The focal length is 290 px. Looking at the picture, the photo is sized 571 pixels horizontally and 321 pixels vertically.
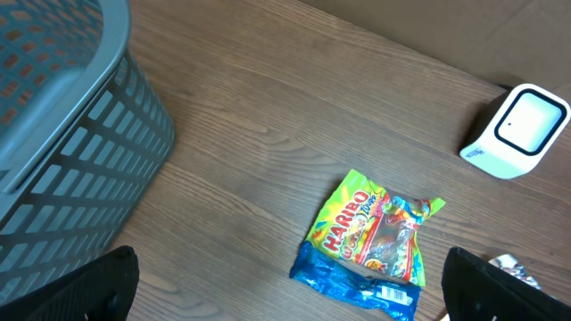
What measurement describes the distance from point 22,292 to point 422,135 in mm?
558

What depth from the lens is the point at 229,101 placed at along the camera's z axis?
1.631 feet

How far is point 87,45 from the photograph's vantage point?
0.404 metres

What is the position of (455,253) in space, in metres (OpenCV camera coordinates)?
(0.051, 0.028, 0.086)

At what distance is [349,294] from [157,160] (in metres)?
0.331

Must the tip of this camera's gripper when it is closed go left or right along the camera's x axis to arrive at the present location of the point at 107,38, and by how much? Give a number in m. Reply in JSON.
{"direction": "left", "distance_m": 0.128}

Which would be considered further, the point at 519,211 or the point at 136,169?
the point at 519,211

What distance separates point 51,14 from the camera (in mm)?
349

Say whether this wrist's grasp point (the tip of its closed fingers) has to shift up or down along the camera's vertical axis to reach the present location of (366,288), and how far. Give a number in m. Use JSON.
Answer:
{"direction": "down", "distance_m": 0.145}

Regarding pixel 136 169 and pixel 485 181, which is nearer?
pixel 136 169

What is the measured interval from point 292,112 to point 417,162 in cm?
22.6

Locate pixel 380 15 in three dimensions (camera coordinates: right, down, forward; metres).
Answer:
(0.164, -0.254, 0.502)

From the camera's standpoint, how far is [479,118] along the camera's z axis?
0.490 metres

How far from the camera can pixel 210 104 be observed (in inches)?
19.48

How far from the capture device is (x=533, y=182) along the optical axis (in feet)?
1.568

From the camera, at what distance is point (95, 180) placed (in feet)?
0.941

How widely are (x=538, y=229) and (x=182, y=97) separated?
2.049ft

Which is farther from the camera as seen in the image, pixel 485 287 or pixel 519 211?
pixel 519 211

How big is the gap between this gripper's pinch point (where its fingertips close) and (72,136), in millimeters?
219

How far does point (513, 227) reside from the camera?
1.512 feet

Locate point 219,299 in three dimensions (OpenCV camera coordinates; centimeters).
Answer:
(-10.0, 20.5, 42.9)

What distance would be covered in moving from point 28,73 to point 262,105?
1.142ft

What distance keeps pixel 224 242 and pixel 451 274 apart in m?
0.401

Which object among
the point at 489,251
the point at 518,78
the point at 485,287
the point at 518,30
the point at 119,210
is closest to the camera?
the point at 485,287

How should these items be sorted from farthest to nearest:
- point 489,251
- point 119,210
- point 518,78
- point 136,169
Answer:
point 518,78
point 489,251
point 119,210
point 136,169

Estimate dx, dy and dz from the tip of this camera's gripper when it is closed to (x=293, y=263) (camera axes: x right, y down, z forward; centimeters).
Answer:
(1.1, 12.3, 34.7)

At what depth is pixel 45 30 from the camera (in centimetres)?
37.5
